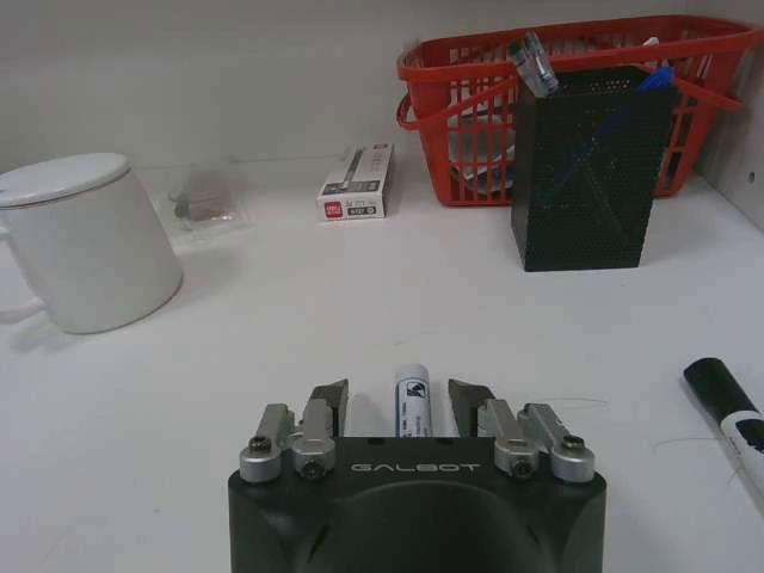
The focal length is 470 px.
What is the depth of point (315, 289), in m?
0.321
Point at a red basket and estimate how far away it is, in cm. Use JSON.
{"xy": [585, 59], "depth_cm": 29.4}
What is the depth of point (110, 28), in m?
0.526
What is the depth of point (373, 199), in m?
0.395
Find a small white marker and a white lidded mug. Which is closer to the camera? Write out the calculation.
Small white marker: pixel (408, 400), depth ≈ 20.6 cm
White lidded mug: pixel (84, 239), depth ≈ 27.7 cm
Depths: 20.6 < 27.7
Closer to the camera: small white marker
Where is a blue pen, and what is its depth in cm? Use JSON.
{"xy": [654, 79], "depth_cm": 23.8}
